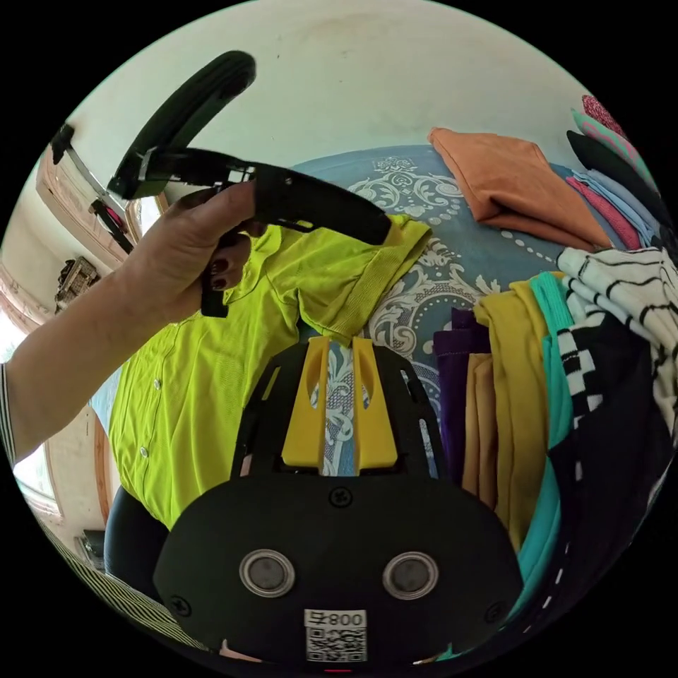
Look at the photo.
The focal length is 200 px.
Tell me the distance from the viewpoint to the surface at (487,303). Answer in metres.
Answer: ~0.151 metres
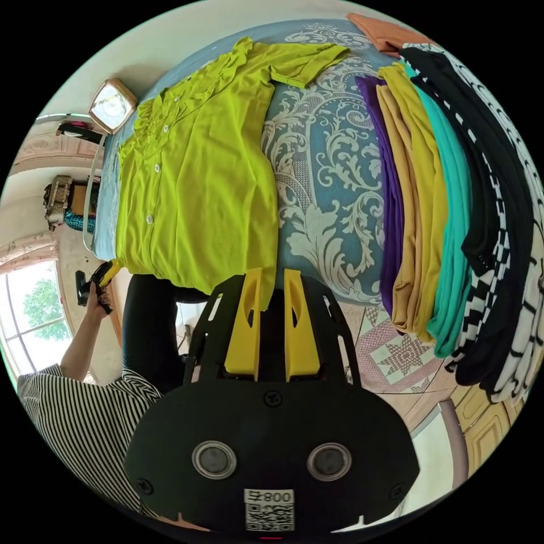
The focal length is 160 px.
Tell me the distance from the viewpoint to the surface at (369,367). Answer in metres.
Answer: ~0.737 metres
